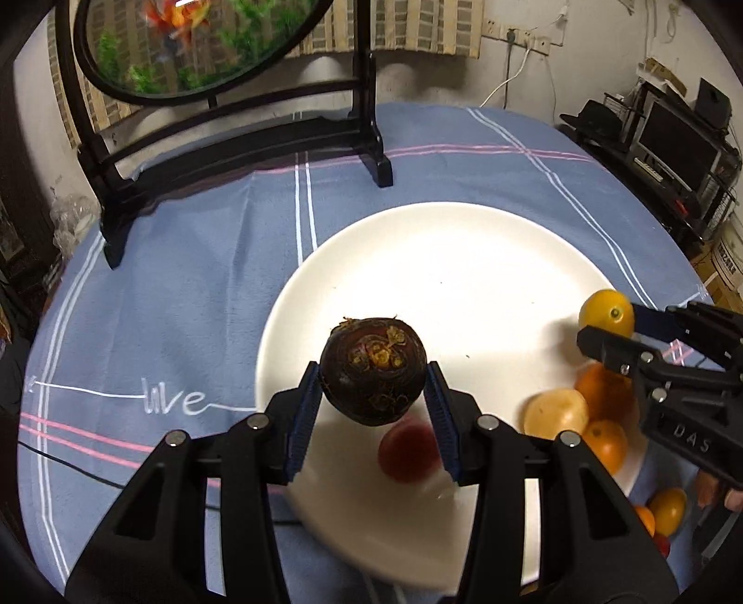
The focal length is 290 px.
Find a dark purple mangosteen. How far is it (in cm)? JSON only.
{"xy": [373, 370], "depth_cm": 10.1}
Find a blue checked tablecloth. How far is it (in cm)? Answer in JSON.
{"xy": [186, 288], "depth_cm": 20.0}
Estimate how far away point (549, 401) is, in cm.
12.0
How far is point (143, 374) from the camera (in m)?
0.153
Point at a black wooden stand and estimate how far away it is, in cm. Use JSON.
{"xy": [242, 154], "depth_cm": 27.6}
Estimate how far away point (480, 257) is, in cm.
20.6
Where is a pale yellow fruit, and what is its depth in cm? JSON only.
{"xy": [554, 414], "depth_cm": 11.2}
